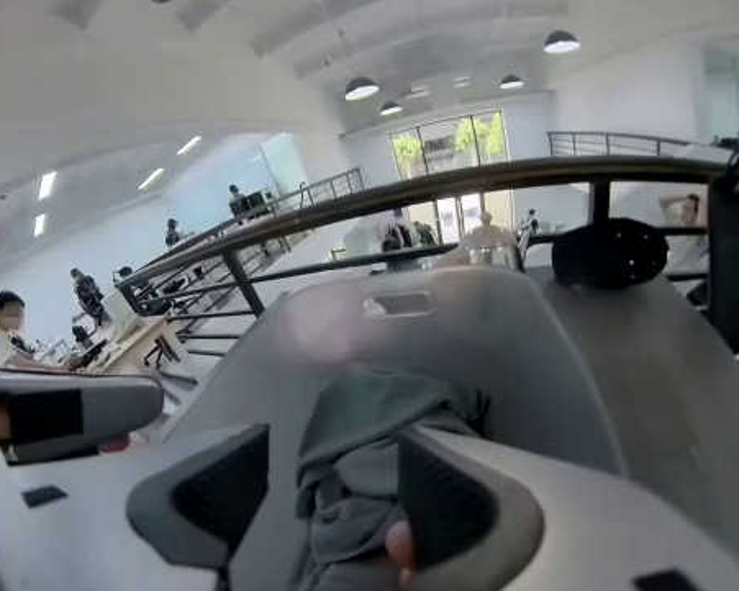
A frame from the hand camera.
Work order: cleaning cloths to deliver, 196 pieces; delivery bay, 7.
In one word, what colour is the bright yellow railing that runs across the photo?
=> Black
In terms of distance from the camera, does the surface at (202,115) exceed the point at (490,236)? Yes or no?
=> yes
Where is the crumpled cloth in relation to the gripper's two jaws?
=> The crumpled cloth is between the two jaws.
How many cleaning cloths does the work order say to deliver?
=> 196 pieces
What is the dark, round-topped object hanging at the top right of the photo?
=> It is a ceiling lamp.
